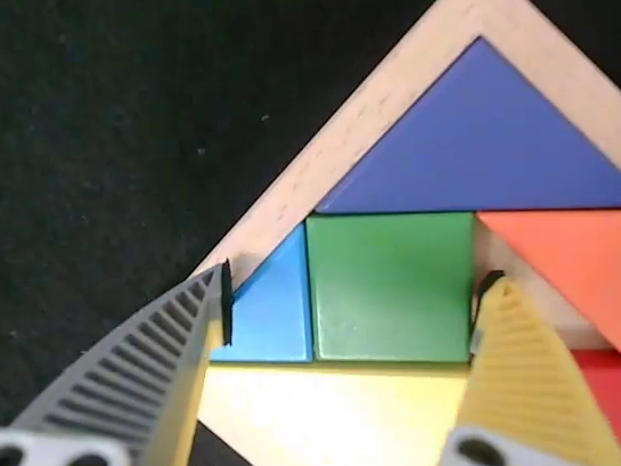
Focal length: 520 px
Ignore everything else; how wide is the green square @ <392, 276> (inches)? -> around 1.4 inches
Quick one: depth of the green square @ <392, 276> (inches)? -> around 4.7 inches
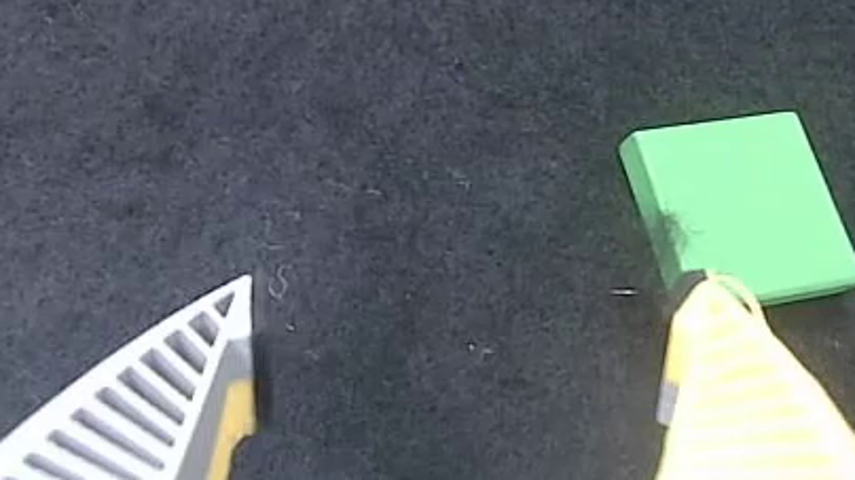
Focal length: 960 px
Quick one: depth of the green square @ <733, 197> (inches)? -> around 6.9 inches
